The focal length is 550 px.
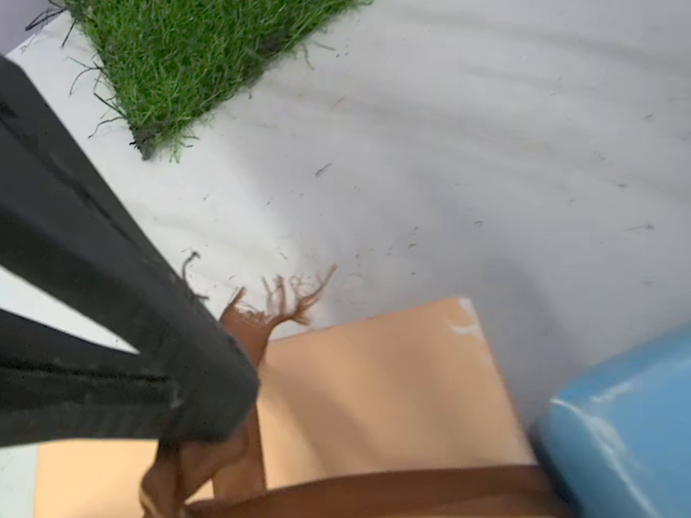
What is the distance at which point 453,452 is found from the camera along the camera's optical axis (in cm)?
18.2

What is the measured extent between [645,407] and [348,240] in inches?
5.78

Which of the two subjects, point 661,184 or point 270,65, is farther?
point 270,65

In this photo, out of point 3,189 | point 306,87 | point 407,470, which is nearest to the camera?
point 3,189

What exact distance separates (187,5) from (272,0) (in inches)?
2.34

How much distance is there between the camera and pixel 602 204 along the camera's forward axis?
0.283 meters

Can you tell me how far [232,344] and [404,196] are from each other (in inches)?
7.94

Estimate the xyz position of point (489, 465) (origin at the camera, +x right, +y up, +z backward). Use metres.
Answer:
(0.037, -0.054, -0.179)

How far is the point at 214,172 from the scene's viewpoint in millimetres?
322

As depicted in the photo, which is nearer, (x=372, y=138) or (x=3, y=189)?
(x=3, y=189)

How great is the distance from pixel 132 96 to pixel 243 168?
9.9cm

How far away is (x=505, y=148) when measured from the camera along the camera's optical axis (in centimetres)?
30.2

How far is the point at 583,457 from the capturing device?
0.570 ft

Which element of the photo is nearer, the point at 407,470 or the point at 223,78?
the point at 407,470

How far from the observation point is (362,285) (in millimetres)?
279

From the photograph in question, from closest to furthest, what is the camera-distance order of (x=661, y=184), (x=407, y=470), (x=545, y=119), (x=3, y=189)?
(x=3, y=189), (x=407, y=470), (x=661, y=184), (x=545, y=119)

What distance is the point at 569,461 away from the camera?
18.0 centimetres

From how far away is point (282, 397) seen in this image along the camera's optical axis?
19.4 cm

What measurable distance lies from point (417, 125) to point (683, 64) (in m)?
0.110

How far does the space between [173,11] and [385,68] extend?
15.0cm

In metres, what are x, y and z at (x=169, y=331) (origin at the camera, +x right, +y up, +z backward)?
(-0.030, -0.012, -0.092)

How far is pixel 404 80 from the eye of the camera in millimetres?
330

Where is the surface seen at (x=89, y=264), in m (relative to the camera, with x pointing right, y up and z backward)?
(-0.039, -0.001, -0.078)
